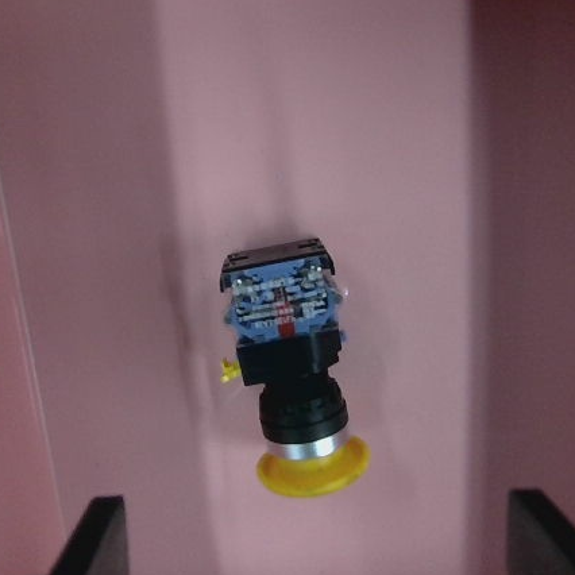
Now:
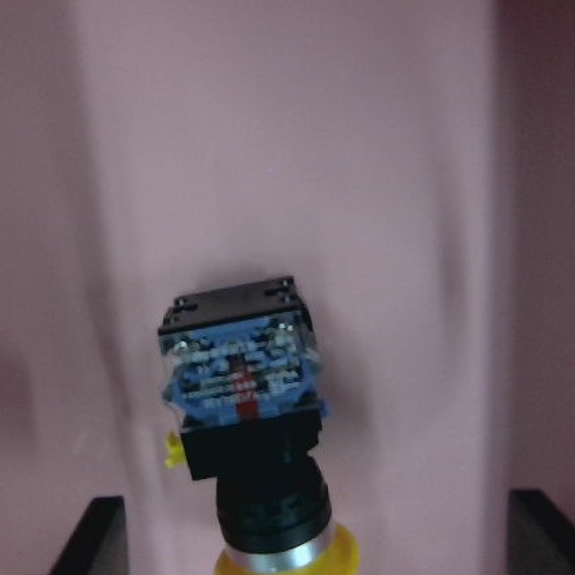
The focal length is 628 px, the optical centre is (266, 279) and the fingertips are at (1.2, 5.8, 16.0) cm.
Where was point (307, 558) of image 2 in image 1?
[330, 448]
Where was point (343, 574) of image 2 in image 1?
[357, 463]
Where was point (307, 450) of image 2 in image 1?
[330, 366]
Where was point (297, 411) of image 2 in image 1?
[324, 331]
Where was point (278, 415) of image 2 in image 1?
[310, 334]
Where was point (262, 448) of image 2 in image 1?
[297, 360]
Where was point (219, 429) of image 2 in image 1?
[265, 345]
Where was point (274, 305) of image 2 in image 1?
[307, 251]
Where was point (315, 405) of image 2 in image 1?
[337, 328]
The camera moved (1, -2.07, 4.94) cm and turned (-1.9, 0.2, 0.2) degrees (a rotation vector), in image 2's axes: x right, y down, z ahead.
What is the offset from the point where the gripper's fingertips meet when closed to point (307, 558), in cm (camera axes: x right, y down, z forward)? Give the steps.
In image 1: (330, 448)
Lens distortion: small
With the camera's turn undone = (330, 448) rotated by (1.9, -0.2, -0.2) degrees = (328, 426)
Parallax in y = 426 - 558 = -132 px
Pixels from centre = 426 - 279 = 147 px
Depth = (focal length * move down - pixels from centre * move ahead) / parallax = (628 * (-2.07) - 147 * 4.94) / (-132) = (-1299.96 - 726.18) / (-132) = -2026.14 / (-132) = 15.3 cm
Right of the camera = (x - centre x) * depth / focal length = (307 - 266) * 15.3 / 628 = 1.0 cm
Down from the camera = (y - centre y) * depth / focal length = (558 - 279) * 15.3 / 628 = 6.8 cm
Offset = (right, down, depth) - fingertips = (1.0, 6.8, 15.3) - (1.2, 5.8, 16.0) = (-0.2, 1.0, -0.7) cm
Would closing now pinch that exact spot? maybe
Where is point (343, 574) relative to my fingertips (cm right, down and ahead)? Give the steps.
In image 1: (357, 463)
Lens distortion: small
With the camera's turn undone = (357, 463) rotated by (1.9, -0.2, -0.2) degrees = (355, 440)
Parallax in y = 440 - 574 = -134 px
Pixels from centre = 440 - 279 = 161 px
Depth = (focal length * move down - pixels from centre * move ahead) / parallax = (628 * (-2.07) - 161 * 4.94) / (-134) = (-1299.96 - 795.34) / (-134) = -2095.3 / (-134) = 15.6 cm
Right of the camera = (x - centre x) * depth / focal length = (343 - 266) * 15.6 / 628 = 1.9 cm
Down from the camera = (y - centre y) * depth / focal length = (574 - 279) * 15.6 / 628 = 7.3 cm
Offset = (right, down, depth) - fingertips = (1.9, 7.3, 15.6) - (1.2, 5.8, 16.0) = (0.7, 1.5, -0.4) cm
Would closing now pinch that exact spot? maybe
